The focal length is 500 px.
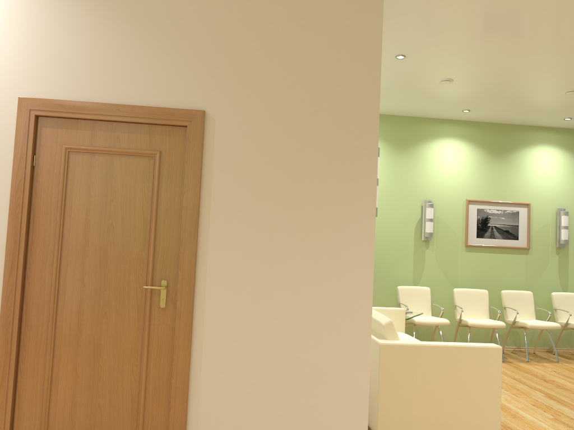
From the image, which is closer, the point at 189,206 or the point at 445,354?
the point at 189,206

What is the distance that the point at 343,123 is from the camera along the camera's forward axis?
9.73 feet

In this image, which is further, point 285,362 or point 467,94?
point 467,94

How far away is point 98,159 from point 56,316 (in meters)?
0.90

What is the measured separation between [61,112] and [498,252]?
640 centimetres

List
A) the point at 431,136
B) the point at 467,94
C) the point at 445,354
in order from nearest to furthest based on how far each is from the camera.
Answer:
the point at 445,354
the point at 467,94
the point at 431,136

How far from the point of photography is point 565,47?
4680 mm

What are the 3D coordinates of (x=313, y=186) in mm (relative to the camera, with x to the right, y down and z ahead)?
(153, -170, 2925)

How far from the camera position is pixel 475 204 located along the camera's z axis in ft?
24.0

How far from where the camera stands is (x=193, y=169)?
2.84 m

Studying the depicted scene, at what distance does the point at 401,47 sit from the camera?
4.85 m

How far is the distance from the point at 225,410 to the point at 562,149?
6.85 meters

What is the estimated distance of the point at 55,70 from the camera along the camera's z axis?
281cm

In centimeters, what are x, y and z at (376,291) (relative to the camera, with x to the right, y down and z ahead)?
(128, 110, 710)

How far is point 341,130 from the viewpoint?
2.96 m

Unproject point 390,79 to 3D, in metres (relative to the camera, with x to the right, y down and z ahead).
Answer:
(1.21, -1.58, 5.76)

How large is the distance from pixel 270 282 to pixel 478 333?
5.38 metres

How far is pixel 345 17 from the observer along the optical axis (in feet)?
9.86

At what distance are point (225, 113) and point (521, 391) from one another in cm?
424

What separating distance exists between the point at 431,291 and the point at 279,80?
5.11 metres

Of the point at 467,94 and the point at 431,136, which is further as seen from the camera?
the point at 431,136

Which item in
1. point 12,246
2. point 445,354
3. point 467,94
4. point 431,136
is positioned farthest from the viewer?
point 431,136

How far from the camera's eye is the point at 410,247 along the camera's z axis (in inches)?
283
